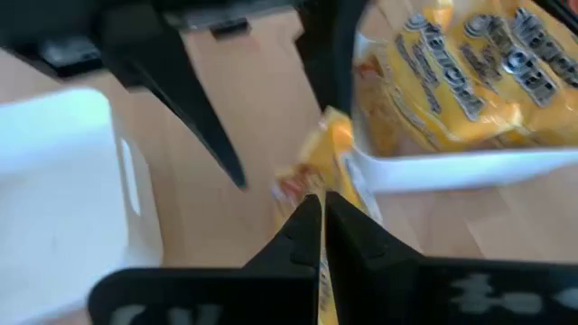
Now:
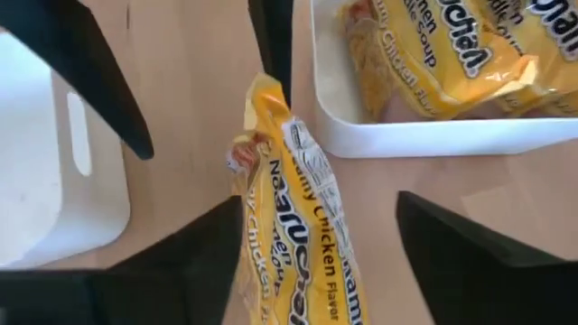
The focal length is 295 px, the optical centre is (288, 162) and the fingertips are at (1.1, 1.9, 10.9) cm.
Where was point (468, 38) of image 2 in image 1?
[466, 92]
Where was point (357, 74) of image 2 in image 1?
[366, 120]
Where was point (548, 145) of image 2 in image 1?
[531, 177]
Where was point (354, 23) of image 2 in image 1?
[361, 79]
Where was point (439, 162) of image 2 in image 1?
[444, 193]
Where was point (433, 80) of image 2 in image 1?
[440, 124]
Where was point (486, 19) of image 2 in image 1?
[476, 77]
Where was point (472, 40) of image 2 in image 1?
[470, 93]
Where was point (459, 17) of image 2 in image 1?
[456, 76]
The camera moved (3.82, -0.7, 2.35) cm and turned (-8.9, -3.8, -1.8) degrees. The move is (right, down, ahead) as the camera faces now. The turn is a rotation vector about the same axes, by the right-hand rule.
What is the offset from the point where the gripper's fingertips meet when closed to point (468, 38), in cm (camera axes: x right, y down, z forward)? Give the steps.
Match in image 1: (466, 92)
Lens distortion: small
Without the rotation = (466, 92) rotated by (8.9, 3.8, 1.8) degrees = (507, 43)
Disparity in x = 507 - 468 = 39 px
Pixels from centre = 507 - 288 = 219 px
Depth = (focal length · move right - pixels from centre · move ahead) / disparity = (295 · 3.82 - 219 · 2.35) / 39 = (1126.9 - 514.65) / 39 = 612.25 / 39 = 15.7 cm
Right of the camera ≈ 9.7 cm
Down from the camera ≈ -6.8 cm
Offset = (right, down, depth) - fingertips = (9.7, -6.8, 15.7) - (1.1, 1.9, 10.9) = (8.6, -8.7, 4.8) cm
Would the fingertips close on that exact spot? no
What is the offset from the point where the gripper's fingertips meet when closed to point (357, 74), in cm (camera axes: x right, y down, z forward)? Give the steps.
Match in image 1: (366, 120)
Lens distortion: small
Without the rotation = (366, 120) rotated by (8.9, 3.8, 1.8) degrees = (393, 73)
Disparity in x = 393 - 357 = 36 px
Pixels from centre = 393 - 288 = 105 px
Depth = (focal length · move right - pixels from centre · move ahead) / disparity = (295 · 3.82 - 105 · 2.35) / 36 = (1126.9 - 246.75) / 36 = 880.15 / 36 = 24.4 cm
Right of the camera = (x - centre x) · depth / focal length = (357 - 288) · 24.4 / 295 = 5.7 cm
Down from the camera = (y - centre y) · depth / focal length = (74 - 162) · 24.4 / 295 = -7.3 cm
Offset = (right, down, depth) - fingertips = (5.7, -7.3, 24.4) - (1.1, 1.9, 10.9) = (4.6, -9.2, 13.5) cm
Would the fingertips close on that exact spot? no
